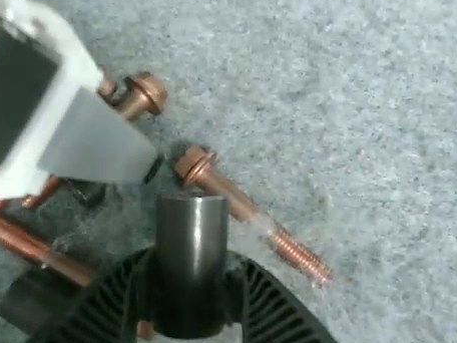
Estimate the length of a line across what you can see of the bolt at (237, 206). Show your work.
Physical size ≈ 6.3 cm
Edges: (184, 154), (305, 273)
Size in the image = sqrt((305 - 184)^2 + (273 - 154)^2) = 170 px
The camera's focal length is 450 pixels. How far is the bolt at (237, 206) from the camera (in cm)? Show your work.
Depth = focal length * physical size / size in the image = 450 * 6.3 / 170 = 16.7 cm
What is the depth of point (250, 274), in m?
0.118
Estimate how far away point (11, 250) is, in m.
0.159
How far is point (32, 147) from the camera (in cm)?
11.5
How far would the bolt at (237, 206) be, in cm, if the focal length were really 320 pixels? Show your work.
Depth = focal length * physical size / size in the image = 320 * 6.3 / 170 = 11.9 cm
